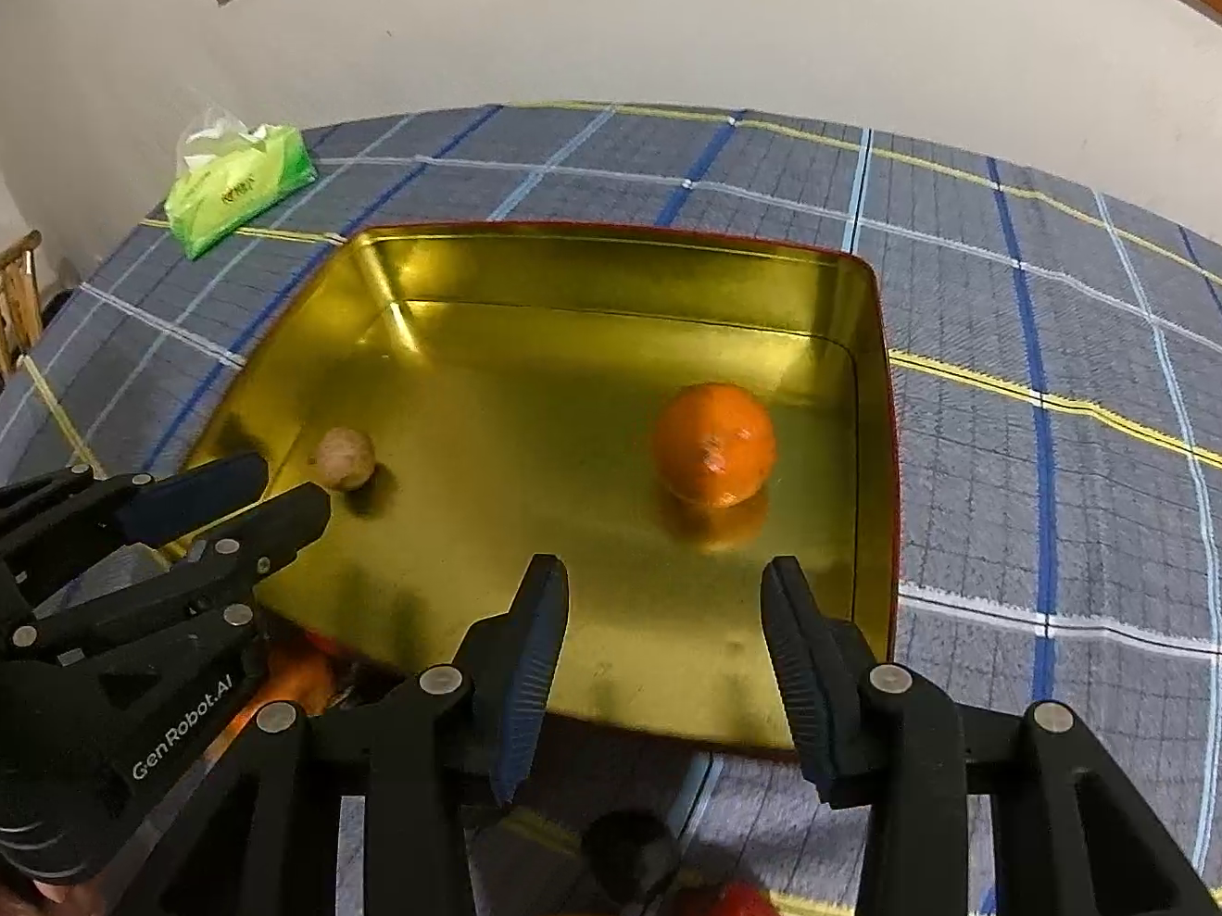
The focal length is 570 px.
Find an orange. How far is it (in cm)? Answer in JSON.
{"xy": [714, 433], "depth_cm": 17.4}
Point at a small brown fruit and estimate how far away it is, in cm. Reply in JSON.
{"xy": [344, 462], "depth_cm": 19.0}
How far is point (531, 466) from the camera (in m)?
0.210
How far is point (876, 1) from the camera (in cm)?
38.9
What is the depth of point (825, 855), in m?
0.124
